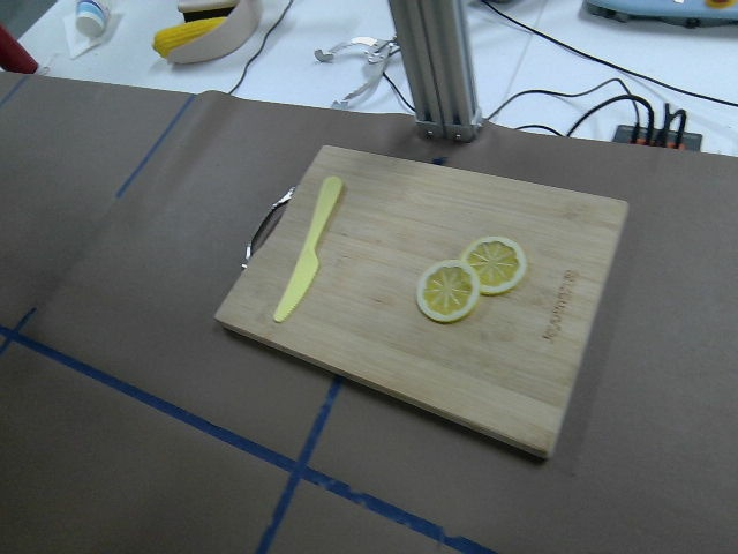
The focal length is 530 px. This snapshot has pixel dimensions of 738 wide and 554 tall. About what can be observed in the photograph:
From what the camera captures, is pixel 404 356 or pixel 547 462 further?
pixel 404 356

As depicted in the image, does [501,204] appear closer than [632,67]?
Yes

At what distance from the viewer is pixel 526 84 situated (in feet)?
2.516

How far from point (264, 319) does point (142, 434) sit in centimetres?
15.5

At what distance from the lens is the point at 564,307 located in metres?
0.439

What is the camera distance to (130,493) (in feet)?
1.544

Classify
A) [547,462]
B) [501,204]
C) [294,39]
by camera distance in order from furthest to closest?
1. [294,39]
2. [501,204]
3. [547,462]

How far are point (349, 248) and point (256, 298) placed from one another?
0.105m

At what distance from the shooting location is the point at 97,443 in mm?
507

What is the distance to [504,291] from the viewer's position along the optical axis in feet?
1.506

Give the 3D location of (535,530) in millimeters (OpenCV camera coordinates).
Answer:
(116, 179, 374)

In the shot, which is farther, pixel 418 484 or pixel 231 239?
pixel 231 239

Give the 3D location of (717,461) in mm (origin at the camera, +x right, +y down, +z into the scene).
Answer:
(240, 129, 367)

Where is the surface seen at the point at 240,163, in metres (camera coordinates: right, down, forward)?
(-0.163, -0.140, 0.667)

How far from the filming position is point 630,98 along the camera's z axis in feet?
2.238

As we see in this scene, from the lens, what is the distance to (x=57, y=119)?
83.8 centimetres

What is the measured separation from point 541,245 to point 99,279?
1.617 ft

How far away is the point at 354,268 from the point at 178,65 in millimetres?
733

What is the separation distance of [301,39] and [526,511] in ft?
2.843

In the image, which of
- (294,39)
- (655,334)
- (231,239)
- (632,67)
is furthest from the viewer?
(294,39)

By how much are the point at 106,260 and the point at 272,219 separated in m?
0.214

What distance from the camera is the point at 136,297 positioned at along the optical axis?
59.4cm

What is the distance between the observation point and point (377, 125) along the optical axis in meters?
0.636
